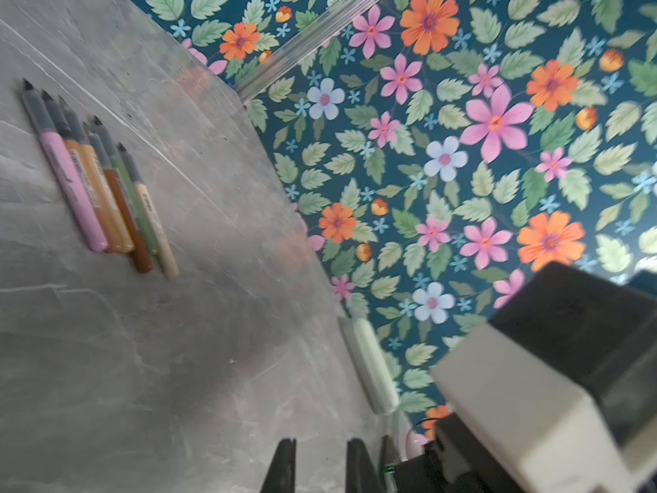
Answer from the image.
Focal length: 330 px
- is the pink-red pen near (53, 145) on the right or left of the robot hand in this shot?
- Left
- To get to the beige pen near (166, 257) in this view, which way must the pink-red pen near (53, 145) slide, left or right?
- Right
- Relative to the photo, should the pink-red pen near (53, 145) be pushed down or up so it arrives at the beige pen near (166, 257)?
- Down
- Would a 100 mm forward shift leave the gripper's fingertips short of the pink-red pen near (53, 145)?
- Yep
